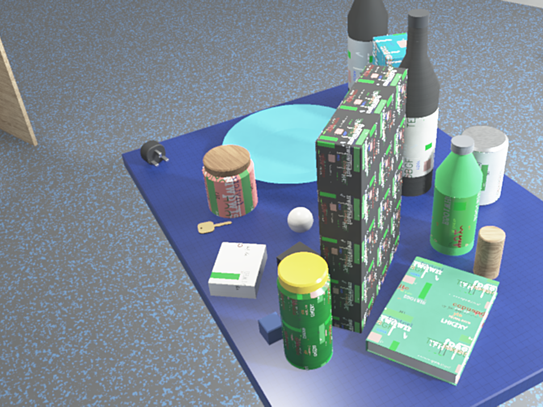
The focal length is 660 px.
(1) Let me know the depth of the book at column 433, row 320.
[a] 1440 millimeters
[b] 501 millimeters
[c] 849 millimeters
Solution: c
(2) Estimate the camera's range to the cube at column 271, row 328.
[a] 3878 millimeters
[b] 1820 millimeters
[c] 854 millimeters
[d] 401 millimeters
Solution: c
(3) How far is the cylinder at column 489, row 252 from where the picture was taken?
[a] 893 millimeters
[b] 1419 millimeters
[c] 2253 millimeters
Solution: a
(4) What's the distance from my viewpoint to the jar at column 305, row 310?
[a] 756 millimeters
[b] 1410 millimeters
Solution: a
